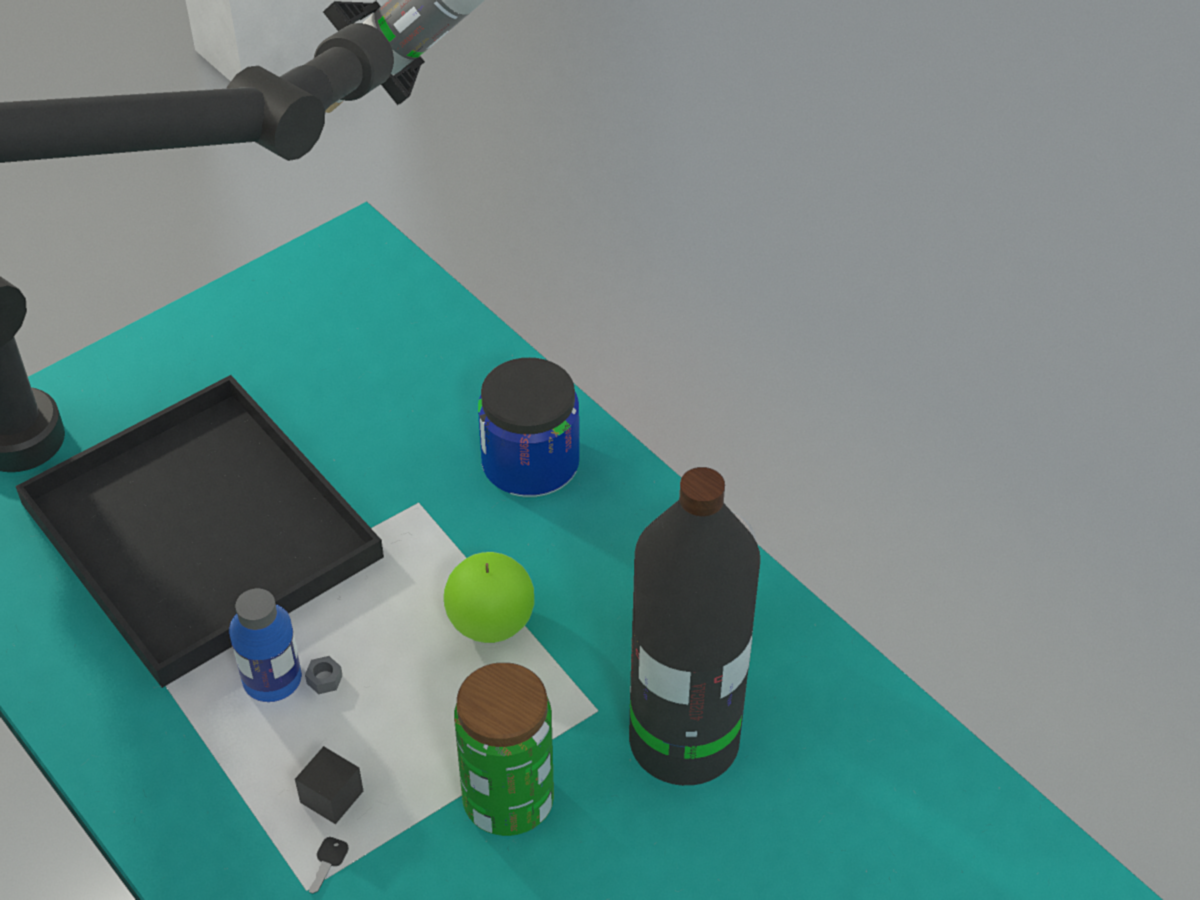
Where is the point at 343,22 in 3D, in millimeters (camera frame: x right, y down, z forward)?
(-241, -402, 1731)

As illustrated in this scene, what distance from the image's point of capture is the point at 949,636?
8.654 ft

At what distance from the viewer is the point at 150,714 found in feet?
4.815

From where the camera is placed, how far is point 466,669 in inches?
58.94

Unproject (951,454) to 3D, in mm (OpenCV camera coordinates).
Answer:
(548, 7, 2866)

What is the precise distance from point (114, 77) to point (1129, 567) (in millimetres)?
2062

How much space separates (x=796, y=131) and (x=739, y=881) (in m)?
2.223

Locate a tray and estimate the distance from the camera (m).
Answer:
[197, 525], 1.591 m

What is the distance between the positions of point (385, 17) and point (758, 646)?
2.357 feet

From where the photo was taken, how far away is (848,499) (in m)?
2.805

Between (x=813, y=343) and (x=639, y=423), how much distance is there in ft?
1.114

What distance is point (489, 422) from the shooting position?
61.73 inches

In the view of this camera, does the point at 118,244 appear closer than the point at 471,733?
No

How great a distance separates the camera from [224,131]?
1.528 metres

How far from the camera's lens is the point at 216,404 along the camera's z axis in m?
1.685

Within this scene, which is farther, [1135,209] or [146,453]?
[1135,209]

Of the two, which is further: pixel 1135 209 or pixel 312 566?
pixel 1135 209

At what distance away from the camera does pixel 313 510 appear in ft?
5.258
